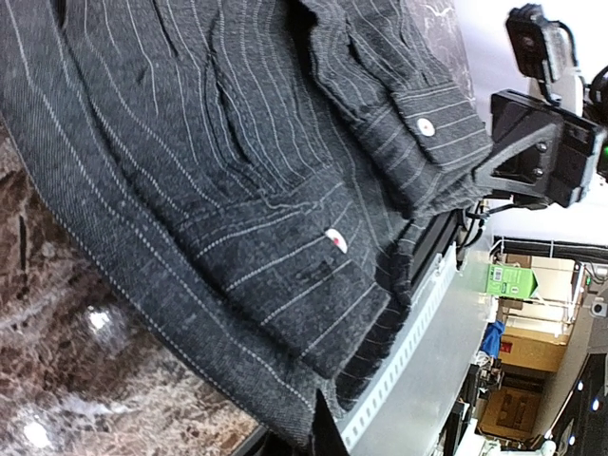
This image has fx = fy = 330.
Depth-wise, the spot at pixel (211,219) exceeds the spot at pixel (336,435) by 44 mm.
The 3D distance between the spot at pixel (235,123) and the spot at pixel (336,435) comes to 114 mm.
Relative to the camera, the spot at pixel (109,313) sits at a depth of 101 mm.
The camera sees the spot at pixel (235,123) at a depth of 126 mm.
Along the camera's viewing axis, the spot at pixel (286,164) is 143 mm out.
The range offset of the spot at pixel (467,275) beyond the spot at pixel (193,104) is 375 mm.
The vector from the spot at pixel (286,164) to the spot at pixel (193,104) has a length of 49 mm.
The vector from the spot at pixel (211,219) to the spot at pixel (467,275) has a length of 500 mm.
